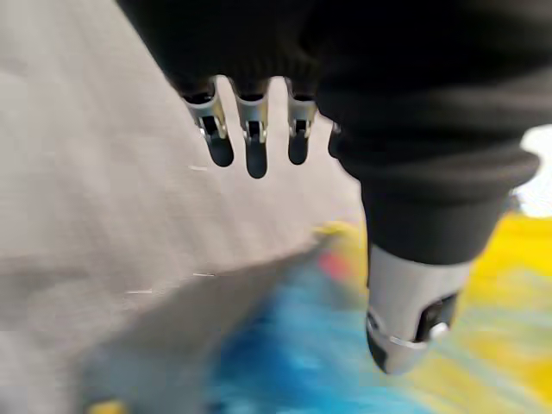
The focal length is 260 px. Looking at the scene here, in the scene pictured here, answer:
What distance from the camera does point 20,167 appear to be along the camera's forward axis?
1.378 feet

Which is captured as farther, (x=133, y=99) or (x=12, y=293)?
(x=133, y=99)

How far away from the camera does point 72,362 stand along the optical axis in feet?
1.325

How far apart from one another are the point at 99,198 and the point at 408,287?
0.570 m

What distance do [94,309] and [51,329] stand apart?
0.196 ft

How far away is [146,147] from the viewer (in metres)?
0.585

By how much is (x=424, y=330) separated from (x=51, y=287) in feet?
1.746

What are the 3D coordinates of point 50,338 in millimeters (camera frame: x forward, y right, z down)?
(393, -356, 189)

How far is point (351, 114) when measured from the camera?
0.179 ft

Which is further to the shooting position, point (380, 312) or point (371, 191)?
point (380, 312)

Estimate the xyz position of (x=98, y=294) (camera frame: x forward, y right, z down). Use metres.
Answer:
(0.452, -0.322, 0.139)

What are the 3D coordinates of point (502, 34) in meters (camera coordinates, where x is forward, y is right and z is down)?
(0.037, 0.032, -0.026)

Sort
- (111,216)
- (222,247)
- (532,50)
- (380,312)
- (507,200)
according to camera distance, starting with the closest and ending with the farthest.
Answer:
(532,50), (507,200), (380,312), (111,216), (222,247)

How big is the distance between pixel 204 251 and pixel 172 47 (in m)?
0.596

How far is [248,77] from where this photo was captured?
76mm

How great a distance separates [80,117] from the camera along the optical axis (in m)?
0.507

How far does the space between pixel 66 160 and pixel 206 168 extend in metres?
0.291

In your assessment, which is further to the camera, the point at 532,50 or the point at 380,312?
the point at 380,312

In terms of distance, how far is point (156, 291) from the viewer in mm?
521

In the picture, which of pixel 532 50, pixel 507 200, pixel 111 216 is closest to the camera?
pixel 532 50

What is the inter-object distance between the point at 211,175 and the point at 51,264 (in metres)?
0.384

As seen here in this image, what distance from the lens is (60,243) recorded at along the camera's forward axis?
0.433 metres

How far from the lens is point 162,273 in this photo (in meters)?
0.538
